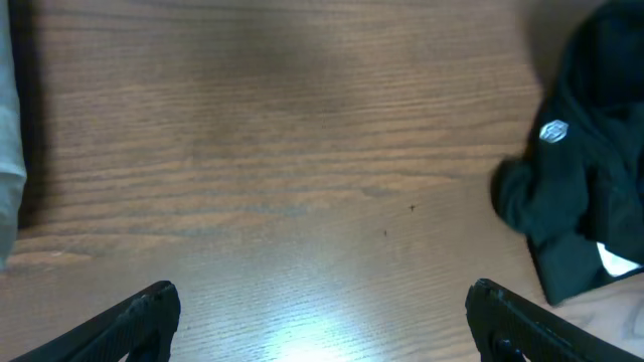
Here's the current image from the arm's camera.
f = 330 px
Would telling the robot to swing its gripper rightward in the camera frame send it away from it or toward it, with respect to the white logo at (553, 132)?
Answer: toward it
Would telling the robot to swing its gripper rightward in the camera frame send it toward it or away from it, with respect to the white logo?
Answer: toward it
